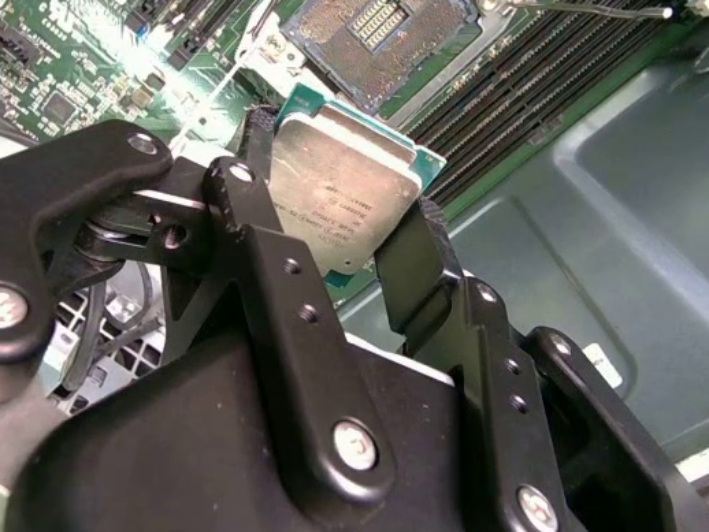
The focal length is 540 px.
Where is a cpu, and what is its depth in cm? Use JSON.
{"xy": [344, 186], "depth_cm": 14.6}
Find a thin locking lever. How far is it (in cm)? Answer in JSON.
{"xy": [590, 11], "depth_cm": 20.8}
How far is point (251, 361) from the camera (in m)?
0.079
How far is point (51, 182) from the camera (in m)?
0.087
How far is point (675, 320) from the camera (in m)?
0.144
